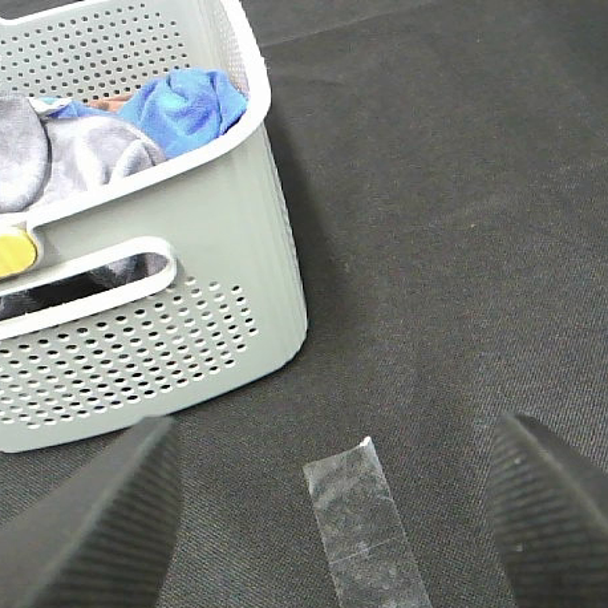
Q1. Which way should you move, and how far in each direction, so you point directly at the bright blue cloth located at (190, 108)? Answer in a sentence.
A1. Along its own axes, the gripper should go toward the bright blue cloth located at (190, 108) by 10.5cm left and 2.3cm up.

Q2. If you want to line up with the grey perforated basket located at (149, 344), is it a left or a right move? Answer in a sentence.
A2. From the hand's current position, the grey perforated basket located at (149, 344) is to the left.

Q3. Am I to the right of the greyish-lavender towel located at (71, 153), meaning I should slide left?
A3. yes

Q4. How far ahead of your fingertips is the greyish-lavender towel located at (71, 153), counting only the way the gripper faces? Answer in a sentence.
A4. Ignoring sideways offset, the greyish-lavender towel located at (71, 153) is ahead of the fingertips along the tool axis by 39.7cm.

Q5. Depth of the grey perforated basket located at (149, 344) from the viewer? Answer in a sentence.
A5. In this image, the depth of the grey perforated basket located at (149, 344) is roughly 37.0cm.

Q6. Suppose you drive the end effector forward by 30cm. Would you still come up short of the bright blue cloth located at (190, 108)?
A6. yes

